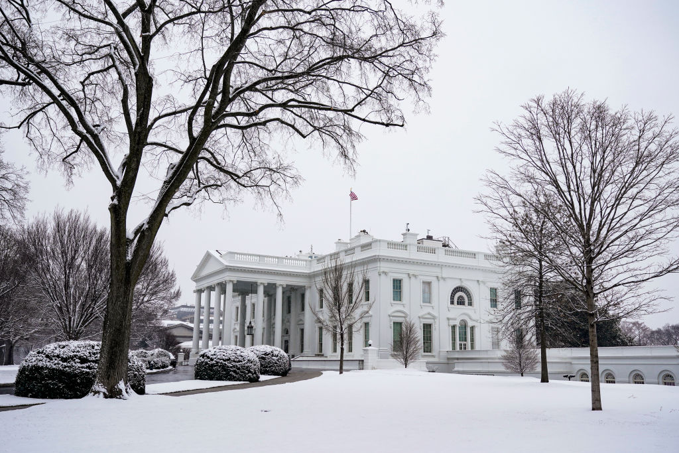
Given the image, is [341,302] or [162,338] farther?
[162,338]

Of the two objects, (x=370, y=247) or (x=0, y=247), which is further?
(x=370, y=247)

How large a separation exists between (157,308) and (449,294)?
2299cm

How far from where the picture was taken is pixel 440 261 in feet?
153

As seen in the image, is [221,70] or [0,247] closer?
[221,70]

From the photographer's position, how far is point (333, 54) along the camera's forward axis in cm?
1313

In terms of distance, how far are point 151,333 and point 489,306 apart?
3041cm

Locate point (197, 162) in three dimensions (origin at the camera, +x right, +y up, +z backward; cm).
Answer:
(-409, 186, -1631)

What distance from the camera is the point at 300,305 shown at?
55.2m

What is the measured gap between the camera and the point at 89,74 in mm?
14547

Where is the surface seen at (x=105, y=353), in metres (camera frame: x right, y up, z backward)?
(-5.06, -2.74, -12.21)

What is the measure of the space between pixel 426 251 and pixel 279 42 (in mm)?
34886

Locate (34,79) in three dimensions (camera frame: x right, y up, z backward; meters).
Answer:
(-6.70, 3.23, -12.39)

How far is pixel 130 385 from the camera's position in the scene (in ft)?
45.0

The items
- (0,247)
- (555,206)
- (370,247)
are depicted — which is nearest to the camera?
(555,206)

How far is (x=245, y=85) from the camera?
14000mm

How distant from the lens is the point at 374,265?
44688 millimetres

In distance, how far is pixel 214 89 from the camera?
12.7 metres

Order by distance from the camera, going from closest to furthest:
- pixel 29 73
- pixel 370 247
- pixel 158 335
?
pixel 29 73 → pixel 370 247 → pixel 158 335

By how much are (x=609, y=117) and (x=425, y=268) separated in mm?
32990

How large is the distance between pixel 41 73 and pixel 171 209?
15.5ft

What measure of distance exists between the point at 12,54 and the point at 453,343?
39196 mm

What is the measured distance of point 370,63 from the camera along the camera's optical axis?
13227mm
